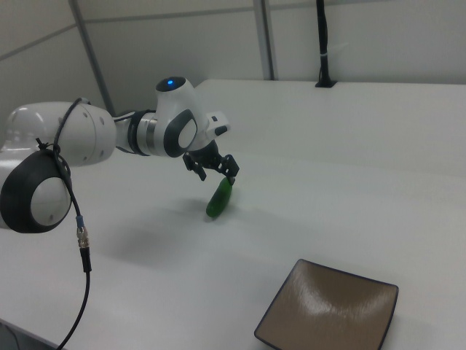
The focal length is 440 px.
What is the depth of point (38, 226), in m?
0.606
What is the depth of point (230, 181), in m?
1.184
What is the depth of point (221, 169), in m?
1.155
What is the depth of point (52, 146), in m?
0.670
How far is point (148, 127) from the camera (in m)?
0.951
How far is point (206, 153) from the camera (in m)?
1.099
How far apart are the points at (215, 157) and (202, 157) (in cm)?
3.6
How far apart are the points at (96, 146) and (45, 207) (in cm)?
16.9
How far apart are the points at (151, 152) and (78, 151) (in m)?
0.268
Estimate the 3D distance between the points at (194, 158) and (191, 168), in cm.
10.2
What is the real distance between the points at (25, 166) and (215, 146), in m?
0.569
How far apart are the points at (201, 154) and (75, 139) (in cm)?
43.0
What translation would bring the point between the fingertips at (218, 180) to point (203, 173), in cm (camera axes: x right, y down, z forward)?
-4.1, -1.8, 1.0
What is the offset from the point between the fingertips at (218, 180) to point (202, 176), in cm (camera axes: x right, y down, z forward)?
-4.5, -1.2, 0.4
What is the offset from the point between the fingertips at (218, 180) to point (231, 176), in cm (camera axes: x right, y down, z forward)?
3.7, -1.2, -5.6
